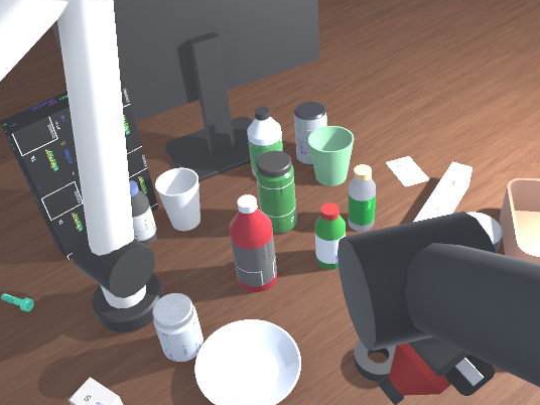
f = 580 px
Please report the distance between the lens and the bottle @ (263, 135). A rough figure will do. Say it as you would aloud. one hundred fifteen centimetres
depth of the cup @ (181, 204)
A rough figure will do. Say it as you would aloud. one hundred six centimetres
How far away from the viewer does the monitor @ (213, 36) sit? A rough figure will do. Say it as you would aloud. one hundred twelve centimetres
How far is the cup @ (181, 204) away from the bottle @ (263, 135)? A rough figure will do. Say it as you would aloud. twenty-two centimetres
